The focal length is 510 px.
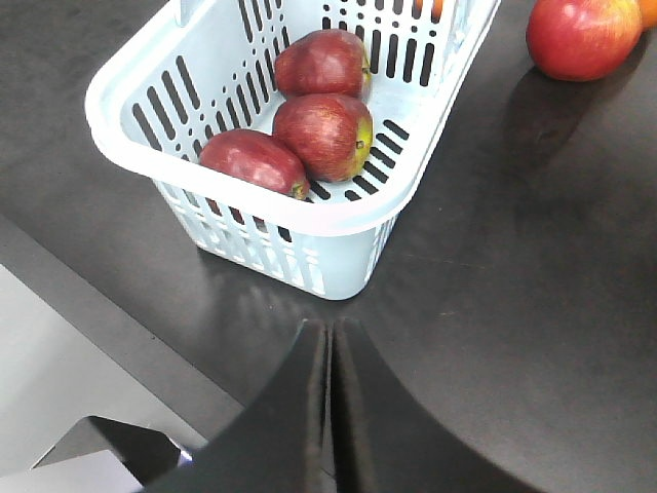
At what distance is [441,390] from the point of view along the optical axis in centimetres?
35.1

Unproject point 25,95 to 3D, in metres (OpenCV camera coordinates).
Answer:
(-0.292, -0.136, 0.513)

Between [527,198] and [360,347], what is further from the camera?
[527,198]

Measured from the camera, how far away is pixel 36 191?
17.42 inches

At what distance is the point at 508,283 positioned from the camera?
1.292 ft

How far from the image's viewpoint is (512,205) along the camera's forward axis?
1.425 ft

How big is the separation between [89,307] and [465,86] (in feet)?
1.30

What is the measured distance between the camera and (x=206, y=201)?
311 mm

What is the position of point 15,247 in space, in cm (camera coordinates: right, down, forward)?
(-20.8, 1.0, 35.4)

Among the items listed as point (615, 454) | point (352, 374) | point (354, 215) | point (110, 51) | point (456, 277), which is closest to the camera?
point (352, 374)

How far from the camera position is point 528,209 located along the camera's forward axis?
0.43 metres

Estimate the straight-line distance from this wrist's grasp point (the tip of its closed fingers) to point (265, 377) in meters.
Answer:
0.24

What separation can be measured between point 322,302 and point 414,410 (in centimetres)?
30.0

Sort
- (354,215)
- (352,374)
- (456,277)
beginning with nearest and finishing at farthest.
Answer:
(352,374)
(354,215)
(456,277)

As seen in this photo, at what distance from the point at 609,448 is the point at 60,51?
61.6 centimetres

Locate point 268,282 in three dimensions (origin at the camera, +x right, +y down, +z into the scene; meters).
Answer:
(-0.040, 0.039, 0.387)

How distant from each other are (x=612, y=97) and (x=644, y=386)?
28.8 centimetres

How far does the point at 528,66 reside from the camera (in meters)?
0.53

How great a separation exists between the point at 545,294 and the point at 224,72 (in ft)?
0.97

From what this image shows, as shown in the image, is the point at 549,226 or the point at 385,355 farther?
the point at 549,226

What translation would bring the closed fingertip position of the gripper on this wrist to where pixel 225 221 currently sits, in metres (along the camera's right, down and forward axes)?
(-0.060, -0.037, 0.200)

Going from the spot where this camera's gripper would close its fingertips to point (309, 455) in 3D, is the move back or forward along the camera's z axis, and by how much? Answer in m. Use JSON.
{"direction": "back", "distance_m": 0.054}

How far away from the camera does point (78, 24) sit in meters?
0.59

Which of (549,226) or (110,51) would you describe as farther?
(110,51)

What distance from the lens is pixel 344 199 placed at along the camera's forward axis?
0.42m

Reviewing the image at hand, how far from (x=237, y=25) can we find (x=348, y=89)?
101mm

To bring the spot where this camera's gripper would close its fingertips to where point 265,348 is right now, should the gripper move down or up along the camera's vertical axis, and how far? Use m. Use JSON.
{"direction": "down", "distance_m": 0.052}
